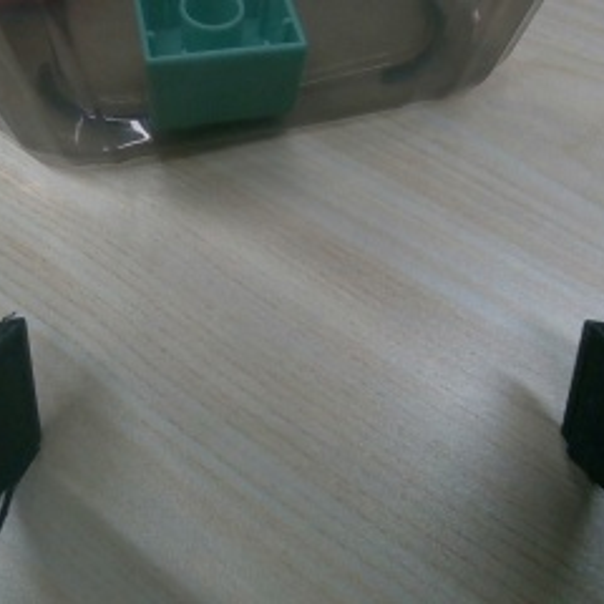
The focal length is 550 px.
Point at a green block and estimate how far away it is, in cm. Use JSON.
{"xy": [222, 44], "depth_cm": 10.8}
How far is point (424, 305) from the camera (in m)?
0.11
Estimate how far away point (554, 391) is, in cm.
10.0
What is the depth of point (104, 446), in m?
0.10
